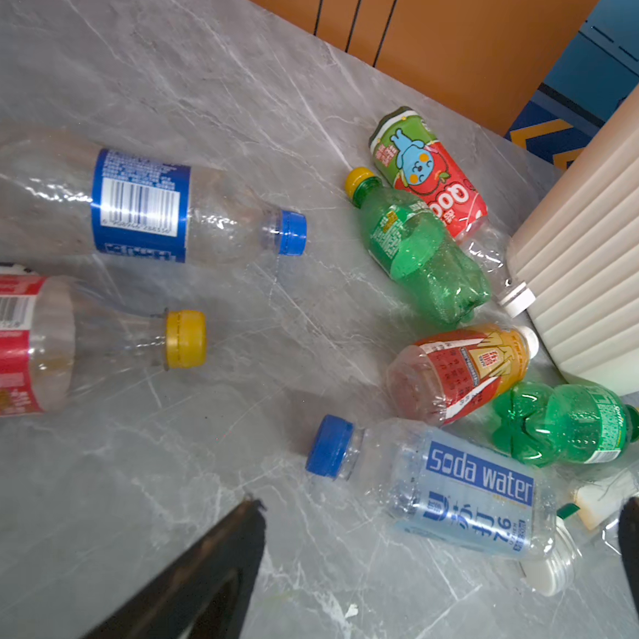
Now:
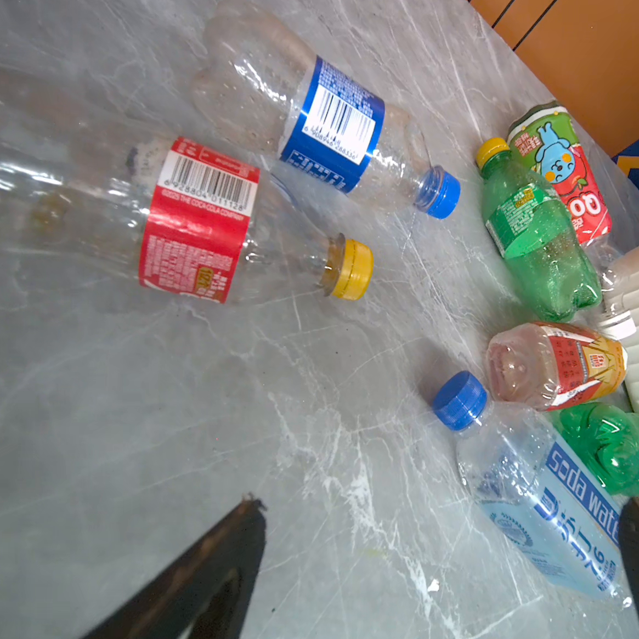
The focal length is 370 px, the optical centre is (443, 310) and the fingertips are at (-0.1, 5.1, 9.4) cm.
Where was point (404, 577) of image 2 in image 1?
[316, 612]
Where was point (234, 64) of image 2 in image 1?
[10, 187]
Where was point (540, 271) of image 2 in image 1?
[422, 284]
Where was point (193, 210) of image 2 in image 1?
out of view
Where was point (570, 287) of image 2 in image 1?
[451, 292]
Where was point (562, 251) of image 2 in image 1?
[435, 262]
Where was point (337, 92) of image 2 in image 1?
[127, 178]
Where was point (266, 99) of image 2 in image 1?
[55, 207]
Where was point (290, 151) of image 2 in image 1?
[103, 245]
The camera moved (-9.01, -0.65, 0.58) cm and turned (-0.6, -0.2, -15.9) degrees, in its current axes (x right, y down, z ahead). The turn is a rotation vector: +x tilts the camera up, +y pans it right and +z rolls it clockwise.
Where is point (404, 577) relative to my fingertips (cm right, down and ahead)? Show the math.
Match in image 1: (316, 612)
Lens distortion: small
Without the rotation = (316, 612) rotated by (0.6, 0.2, 15.9) degrees = (242, 560)
Parallax in x = 242 - 404 = -162 px
Pixels from centre = 242 - 443 = -201 px
Depth = (focal length × move right - pixels from centre × move ahead) / parallax = (370 × (-9.01) - (-201) × 0.58) / (-162) = (-3333.7 - (-116.58)) / (-162) = -3217.12 / (-162) = 19.9 cm
Right of the camera ≈ -2.1 cm
Down from the camera ≈ 13.5 cm
Offset = (right, down, depth) - fingertips = (-2.1, 13.5, 19.9) - (-0.1, 5.1, 9.4) = (-2.0, 8.4, 10.5) cm
If I closed now, would that point be between the fingertips? no
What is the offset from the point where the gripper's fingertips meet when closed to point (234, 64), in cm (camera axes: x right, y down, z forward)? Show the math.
Match in image 1: (10, 187)
Lens distortion: small
Without the rotation = (10, 187) rotated by (0.6, 0.2, 15.9) degrees = (62, 69)
Parallax in x = 62 - 234 = -172 px
Pixels from centre = 62 - 443 = -381 px
Depth = (focal length × move right - pixels from centre × move ahead) / parallax = (370 × (-9.01) - (-381) × 0.58) / (-172) = (-3333.7 - (-220.98)) / (-172) = -3112.72 / (-172) = 18.1 cm
Right of the camera ≈ -10.2 cm
Down from the camera ≈ -11.3 cm
Offset = (right, down, depth) - fingertips = (-10.2, -11.3, 18.1) - (-0.1, 5.1, 9.4) = (-10.1, -16.4, 8.7) cm
If I closed now, would that point be between the fingertips? no
